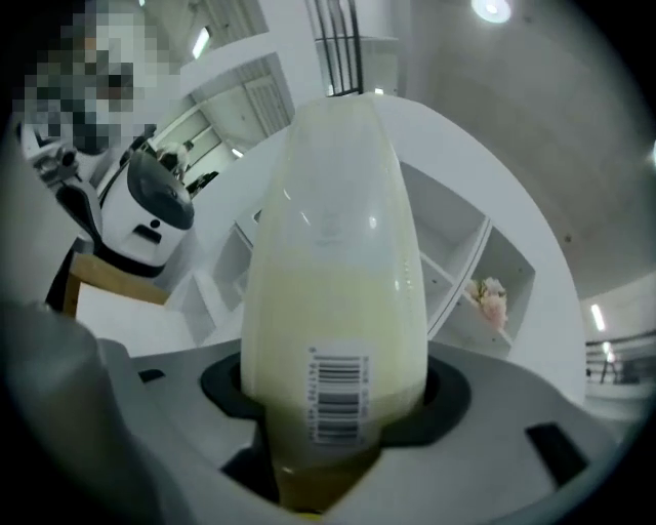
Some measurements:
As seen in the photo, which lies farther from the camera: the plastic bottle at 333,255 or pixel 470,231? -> Pixel 470,231.
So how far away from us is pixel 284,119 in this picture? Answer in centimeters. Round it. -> 160 centimeters.
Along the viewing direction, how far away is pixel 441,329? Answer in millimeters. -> 467 millimeters.
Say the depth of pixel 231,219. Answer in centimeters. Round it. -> 87 centimeters.
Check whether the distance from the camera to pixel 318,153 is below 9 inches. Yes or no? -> Yes.
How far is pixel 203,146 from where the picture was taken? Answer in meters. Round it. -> 4.03 meters.
